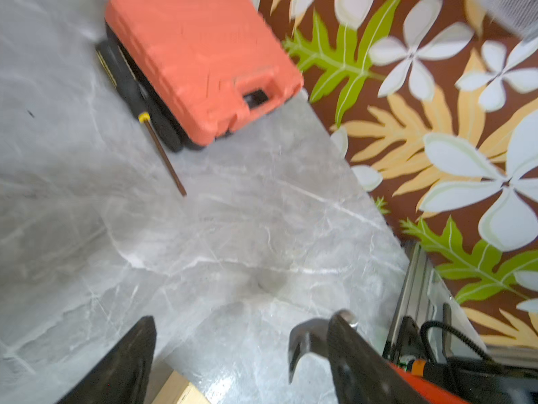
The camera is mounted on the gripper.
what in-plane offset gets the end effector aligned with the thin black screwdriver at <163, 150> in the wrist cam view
0.093 m left, 0.014 m up

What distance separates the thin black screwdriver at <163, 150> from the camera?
about 0.277 m

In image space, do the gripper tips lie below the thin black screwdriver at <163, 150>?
yes

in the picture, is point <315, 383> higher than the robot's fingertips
no

